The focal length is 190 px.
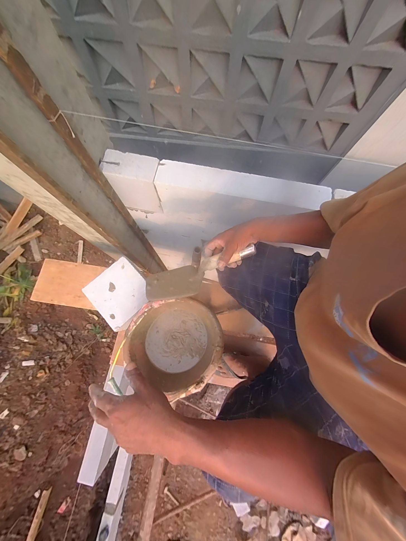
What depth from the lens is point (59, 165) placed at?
0.50 m

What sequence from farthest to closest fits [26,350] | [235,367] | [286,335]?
[26,350] > [235,367] > [286,335]

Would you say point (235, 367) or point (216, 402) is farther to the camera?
point (216, 402)

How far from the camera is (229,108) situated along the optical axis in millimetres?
920

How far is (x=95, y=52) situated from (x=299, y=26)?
0.82 m

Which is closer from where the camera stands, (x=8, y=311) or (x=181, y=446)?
(x=181, y=446)

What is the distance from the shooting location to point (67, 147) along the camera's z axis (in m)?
0.52

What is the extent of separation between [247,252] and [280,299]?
0.15 metres

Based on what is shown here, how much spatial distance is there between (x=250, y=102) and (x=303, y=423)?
46.87 inches

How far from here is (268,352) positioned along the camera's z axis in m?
0.75

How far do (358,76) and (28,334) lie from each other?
2.96 meters

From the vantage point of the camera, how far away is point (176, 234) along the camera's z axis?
3.380ft

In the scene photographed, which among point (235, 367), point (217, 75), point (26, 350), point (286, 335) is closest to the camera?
point (286, 335)

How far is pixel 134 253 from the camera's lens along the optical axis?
1.13 metres

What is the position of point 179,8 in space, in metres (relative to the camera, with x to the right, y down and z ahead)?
(-0.084, -0.935, 0.661)

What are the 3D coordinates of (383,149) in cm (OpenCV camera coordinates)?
(94.0, -63.3, 97.0)

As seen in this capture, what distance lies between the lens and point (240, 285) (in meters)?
0.52

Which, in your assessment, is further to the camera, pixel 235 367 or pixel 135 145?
pixel 135 145

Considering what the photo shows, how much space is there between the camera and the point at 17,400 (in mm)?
1754

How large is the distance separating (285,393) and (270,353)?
0.42 m

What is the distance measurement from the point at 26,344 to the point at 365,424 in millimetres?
2587

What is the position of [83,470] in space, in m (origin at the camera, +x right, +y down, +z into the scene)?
(-0.770, 1.289, 1.195)

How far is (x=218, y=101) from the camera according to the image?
2.943 ft
